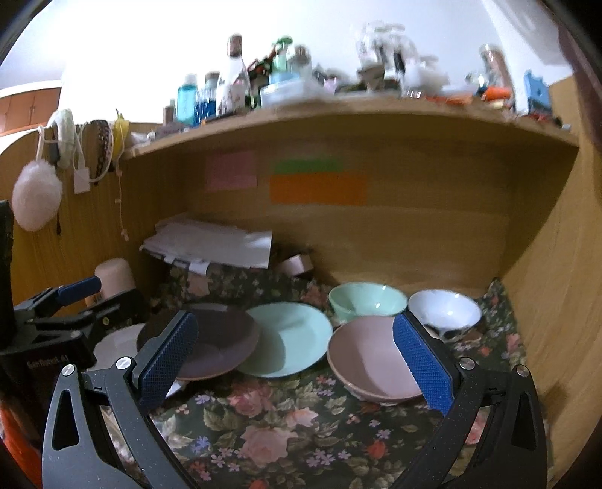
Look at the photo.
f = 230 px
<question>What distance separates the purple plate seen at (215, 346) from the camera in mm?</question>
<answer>About 333 mm.</answer>
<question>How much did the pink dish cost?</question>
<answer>I can't tell the price of the pink dish from the photo.</answer>
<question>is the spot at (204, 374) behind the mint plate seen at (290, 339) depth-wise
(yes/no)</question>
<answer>no</answer>
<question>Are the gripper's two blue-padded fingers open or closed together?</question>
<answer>The two fingers are open, with a wide gap between them.</answer>
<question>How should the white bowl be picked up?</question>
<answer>Gently by the rim, keeping it level</answer>
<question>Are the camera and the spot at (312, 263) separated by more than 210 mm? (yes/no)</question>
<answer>yes</answer>
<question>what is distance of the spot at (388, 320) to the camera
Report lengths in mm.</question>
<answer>That's 324 mm.</answer>
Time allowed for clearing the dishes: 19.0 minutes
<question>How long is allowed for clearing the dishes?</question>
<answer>The time allowed for clearing the dishes is 19.0 minutes.</answer>
